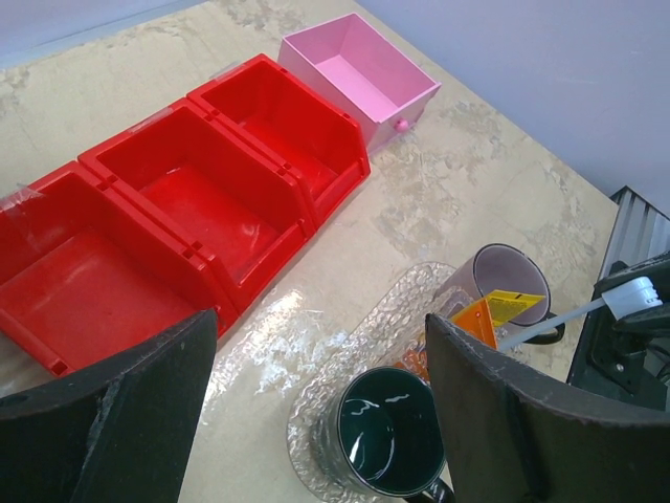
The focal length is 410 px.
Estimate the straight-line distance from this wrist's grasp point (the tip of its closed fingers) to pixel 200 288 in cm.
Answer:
21.3

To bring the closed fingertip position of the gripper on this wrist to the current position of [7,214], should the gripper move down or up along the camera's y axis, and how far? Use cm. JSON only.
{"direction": "up", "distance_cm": 5.4}

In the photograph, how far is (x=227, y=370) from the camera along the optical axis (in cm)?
36.0

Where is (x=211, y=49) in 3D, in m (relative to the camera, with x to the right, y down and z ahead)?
(-0.177, -0.280, 0.553)

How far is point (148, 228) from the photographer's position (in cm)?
31.7

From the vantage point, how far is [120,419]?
0.08 meters

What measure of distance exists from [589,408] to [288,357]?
0.34 metres

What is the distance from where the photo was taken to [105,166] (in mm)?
346

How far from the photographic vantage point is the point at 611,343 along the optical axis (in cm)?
51.4

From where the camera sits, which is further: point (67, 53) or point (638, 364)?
point (638, 364)

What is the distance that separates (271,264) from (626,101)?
62.0 centimetres

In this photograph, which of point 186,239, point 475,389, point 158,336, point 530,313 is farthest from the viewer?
point 530,313

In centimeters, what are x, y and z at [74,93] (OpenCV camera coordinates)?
(-29.6, -17.8, 44.7)

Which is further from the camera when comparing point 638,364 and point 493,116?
point 493,116

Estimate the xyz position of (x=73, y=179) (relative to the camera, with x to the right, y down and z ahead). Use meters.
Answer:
(-0.214, -0.060, 0.322)

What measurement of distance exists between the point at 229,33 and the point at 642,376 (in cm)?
72.0

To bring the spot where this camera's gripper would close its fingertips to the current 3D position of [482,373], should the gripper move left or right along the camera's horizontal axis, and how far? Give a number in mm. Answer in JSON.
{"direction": "right", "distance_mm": 39}

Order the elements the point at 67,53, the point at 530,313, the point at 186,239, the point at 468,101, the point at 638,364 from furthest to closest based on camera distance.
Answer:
the point at 468,101 > the point at 638,364 > the point at 67,53 > the point at 530,313 > the point at 186,239

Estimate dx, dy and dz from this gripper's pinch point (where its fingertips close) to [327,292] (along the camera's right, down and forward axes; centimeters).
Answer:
(-0.7, 1.6, 28.1)

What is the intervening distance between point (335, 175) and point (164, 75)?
0.25 meters

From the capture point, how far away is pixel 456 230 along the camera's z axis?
53.7 cm

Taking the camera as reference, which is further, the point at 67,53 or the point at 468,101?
the point at 468,101

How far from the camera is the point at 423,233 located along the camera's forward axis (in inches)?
20.27

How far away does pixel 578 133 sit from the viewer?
69.7 cm

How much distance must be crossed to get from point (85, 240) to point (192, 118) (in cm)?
15.0

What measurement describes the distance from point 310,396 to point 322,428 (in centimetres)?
5.7

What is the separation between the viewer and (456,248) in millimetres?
520
